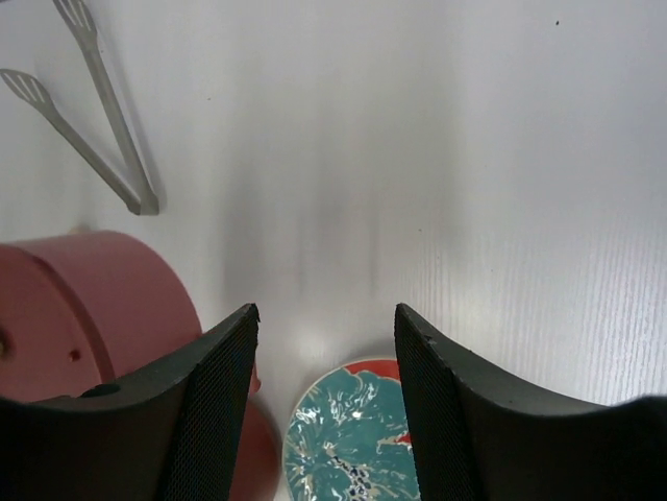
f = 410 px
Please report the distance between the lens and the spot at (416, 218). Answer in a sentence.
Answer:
The photo places the spot at (416, 218) at a depth of 32.4 cm.
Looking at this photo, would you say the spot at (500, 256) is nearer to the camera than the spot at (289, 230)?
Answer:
Yes.
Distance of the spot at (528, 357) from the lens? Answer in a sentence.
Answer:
The range from the camera to the spot at (528, 357) is 29.6 cm.
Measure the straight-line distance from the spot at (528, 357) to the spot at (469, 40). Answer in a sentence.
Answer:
Taking depth into account, the spot at (528, 357) and the spot at (469, 40) are 23.6 cm apart.
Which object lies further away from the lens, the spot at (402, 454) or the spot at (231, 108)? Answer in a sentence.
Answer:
Between the spot at (402, 454) and the spot at (231, 108), the greater distance from the camera belongs to the spot at (231, 108).
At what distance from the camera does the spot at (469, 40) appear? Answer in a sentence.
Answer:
The spot at (469, 40) appears at a camera distance of 29.7 cm.
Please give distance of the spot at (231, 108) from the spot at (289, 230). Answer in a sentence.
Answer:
From the spot at (231, 108) to the spot at (289, 230) it is 13.2 cm.
